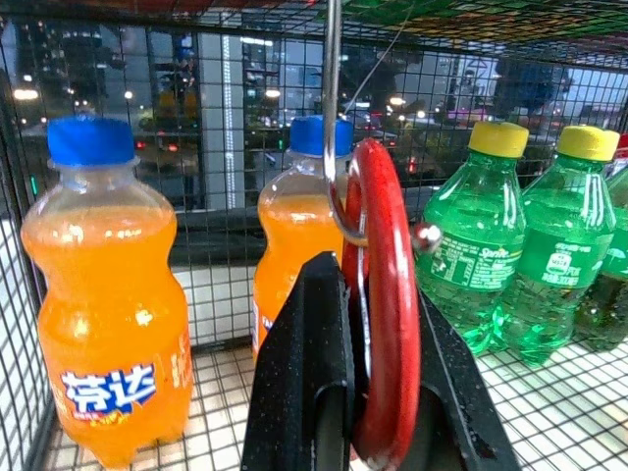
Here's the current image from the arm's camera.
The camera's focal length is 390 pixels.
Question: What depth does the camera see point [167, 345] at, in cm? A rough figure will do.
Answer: 18 centimetres

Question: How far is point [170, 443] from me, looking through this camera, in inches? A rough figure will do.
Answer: 8 inches

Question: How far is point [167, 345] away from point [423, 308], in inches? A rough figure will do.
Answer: 6 inches

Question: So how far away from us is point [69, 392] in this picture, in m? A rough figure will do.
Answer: 0.17 metres

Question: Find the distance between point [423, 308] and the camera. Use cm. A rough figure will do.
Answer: 7 centimetres

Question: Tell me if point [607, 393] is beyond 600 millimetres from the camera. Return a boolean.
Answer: false

